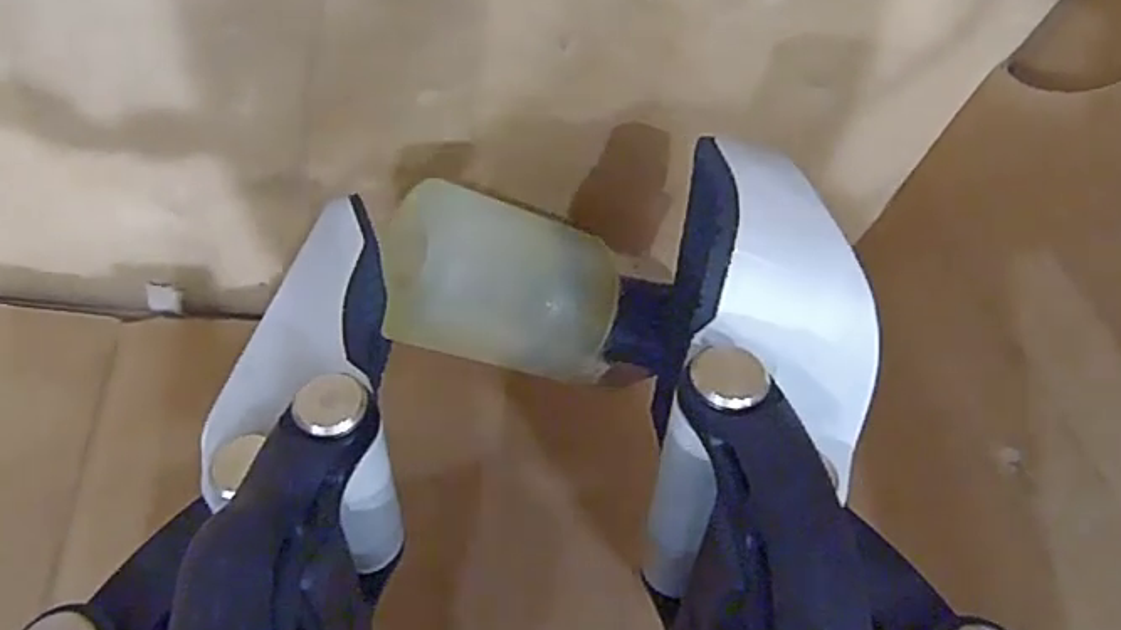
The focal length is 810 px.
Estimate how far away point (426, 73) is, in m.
0.12
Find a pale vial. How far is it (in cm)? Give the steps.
Location: (489, 294)
Edge pixels: (479, 362), (517, 203)
Size in pixels = sqrt((517 - 479)^2 + (362 - 203)^2) = 163 px
Physical size ≈ 2.5 cm
Distance = focal length * physical size / size in pixels = 810 * 2.5 / 163 = 12.4 cm
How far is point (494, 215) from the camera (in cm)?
12.6
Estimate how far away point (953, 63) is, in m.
0.13
